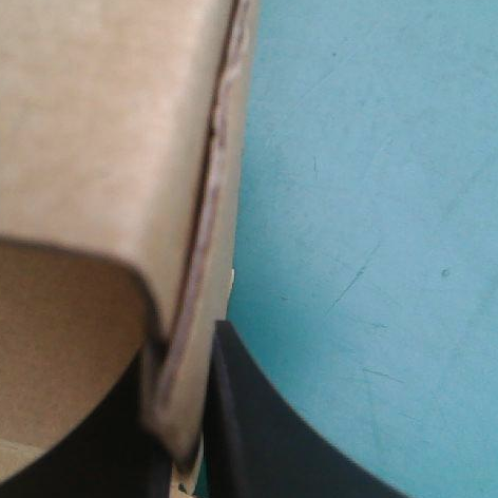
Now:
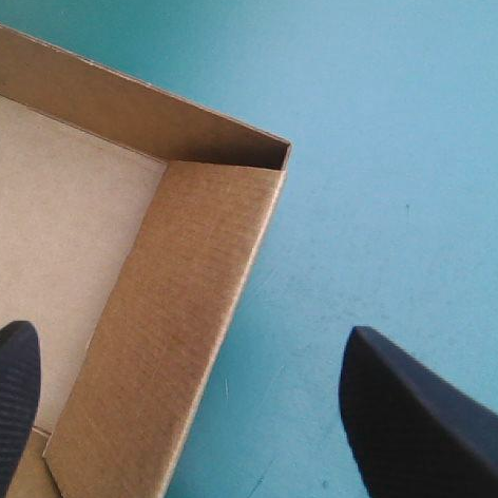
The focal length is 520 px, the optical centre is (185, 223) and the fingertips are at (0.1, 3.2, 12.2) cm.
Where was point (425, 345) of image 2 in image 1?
out of view
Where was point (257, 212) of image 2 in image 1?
out of view
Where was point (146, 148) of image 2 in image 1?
out of view
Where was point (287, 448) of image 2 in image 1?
[395, 233]
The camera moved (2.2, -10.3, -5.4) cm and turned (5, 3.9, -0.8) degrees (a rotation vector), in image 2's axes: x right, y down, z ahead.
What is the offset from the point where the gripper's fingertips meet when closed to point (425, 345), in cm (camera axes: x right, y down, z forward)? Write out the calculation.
Same point in image 1: out of view, so can't triangulate
Estimated depth: about 31.0 cm
Right of the camera = (x - centre x) * depth / focal length = (425 - 185) * 31.0 / 520 = 14.3 cm
Down from the camera = (y - centre y) * depth / focal length = (345 - 223) * 31.0 / 520 = 7.3 cm
Offset = (right, down, depth) - fingertips = (14.3, 7.3, 31.0) - (0.1, 3.2, 12.2) = (14.2, 4.1, 18.8) cm
Between the fingers? no
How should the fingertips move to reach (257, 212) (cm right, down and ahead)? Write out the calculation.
Same point in image 1: out of view, so can't triangulate
Estimated depth: about 21.0 cm
Right of the camera = (x - centre x) * depth / focal length = (257 - 185) * 21.0 / 520 = 2.9 cm
Down from the camera = (y - centre y) * depth / focal length = (212 - 223) * 21.0 / 520 = -0.4 cm
Offset = (right, down, depth) - fingertips = (2.9, -0.4, 21.0) - (0.1, 3.2, 12.2) = (2.8, -3.6, 8.8) cm
Between the fingers? no
